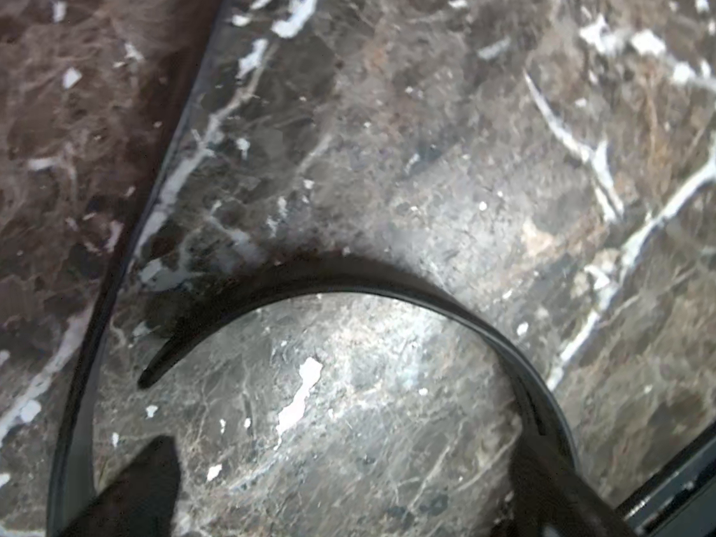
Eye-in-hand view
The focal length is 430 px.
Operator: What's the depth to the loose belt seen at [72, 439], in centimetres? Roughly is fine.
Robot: 16 centimetres
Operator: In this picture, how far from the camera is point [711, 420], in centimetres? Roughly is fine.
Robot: 22 centimetres
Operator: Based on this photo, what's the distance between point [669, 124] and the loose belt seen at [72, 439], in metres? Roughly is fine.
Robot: 0.26 metres
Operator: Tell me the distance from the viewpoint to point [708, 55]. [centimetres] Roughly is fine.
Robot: 18 centimetres
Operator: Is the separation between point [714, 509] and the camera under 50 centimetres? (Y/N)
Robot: Y
